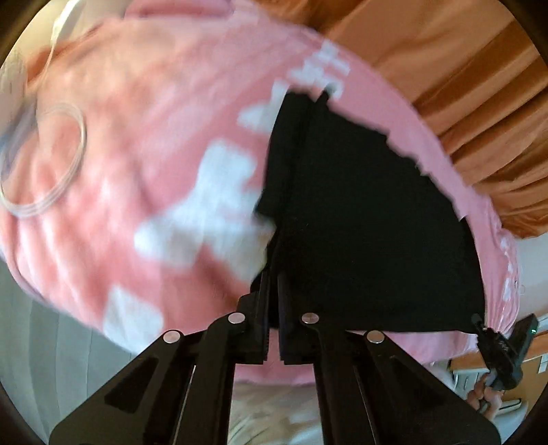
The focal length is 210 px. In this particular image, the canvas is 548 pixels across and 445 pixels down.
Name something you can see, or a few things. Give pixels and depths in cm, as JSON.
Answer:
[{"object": "black garment", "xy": [370, 212], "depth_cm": 21.2}, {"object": "pink blanket", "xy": [144, 144], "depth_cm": 13.5}]

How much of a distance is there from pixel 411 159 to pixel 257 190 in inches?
11.83

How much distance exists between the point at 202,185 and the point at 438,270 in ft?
1.10

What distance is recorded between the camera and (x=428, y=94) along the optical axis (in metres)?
0.36

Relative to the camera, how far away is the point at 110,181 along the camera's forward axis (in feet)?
0.38

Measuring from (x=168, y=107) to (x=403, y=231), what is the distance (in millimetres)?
296

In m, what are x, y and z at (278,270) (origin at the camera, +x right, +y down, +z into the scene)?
(0.004, 0.034, 0.148)

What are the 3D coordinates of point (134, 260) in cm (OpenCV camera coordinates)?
(-8.9, 2.4, 11.2)

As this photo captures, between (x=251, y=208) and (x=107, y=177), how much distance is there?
115 millimetres

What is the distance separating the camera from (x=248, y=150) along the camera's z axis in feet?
0.57

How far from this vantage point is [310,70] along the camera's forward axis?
284 mm

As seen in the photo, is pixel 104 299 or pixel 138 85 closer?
pixel 104 299

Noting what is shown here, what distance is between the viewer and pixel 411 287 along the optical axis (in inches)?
8.17

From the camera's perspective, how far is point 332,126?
0.755ft

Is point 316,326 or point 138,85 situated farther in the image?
point 138,85

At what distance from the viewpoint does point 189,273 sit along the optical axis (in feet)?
0.41

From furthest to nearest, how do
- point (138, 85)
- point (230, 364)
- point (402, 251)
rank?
point (402, 251) → point (138, 85) → point (230, 364)

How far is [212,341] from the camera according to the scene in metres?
0.06
